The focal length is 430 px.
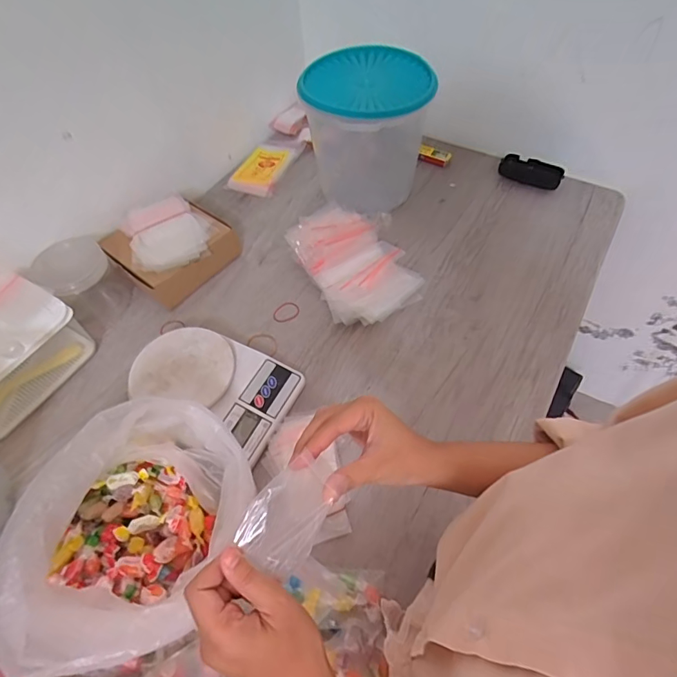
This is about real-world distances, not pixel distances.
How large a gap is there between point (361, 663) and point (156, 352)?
42.9 cm

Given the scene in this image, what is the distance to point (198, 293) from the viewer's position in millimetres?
689

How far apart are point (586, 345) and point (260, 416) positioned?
0.956 meters

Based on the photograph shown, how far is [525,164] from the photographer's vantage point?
812 millimetres

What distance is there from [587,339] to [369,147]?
0.781m

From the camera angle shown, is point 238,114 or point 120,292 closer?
point 120,292

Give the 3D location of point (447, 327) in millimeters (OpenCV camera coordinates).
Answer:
(158, -15, 624)

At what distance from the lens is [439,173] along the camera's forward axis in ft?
2.694

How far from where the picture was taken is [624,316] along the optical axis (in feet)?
3.293

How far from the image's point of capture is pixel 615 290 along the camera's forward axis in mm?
961

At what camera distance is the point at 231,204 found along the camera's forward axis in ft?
2.633

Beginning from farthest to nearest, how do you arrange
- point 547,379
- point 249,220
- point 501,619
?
1. point 249,220
2. point 547,379
3. point 501,619

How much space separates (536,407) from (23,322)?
0.665m

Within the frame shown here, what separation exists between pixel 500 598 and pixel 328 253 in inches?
19.94

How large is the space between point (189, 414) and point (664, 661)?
0.434m

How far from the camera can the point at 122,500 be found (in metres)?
0.476

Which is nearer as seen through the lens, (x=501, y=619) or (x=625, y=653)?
(x=625, y=653)

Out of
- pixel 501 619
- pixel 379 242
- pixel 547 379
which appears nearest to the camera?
pixel 501 619

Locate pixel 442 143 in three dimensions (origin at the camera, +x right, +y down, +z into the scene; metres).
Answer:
(0.216, -0.405, 0.893)

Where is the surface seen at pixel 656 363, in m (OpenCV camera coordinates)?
(0.786, 0.061, 1.062)

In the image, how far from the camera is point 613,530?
20.6 cm

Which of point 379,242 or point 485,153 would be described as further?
point 485,153

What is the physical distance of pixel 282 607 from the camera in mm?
279
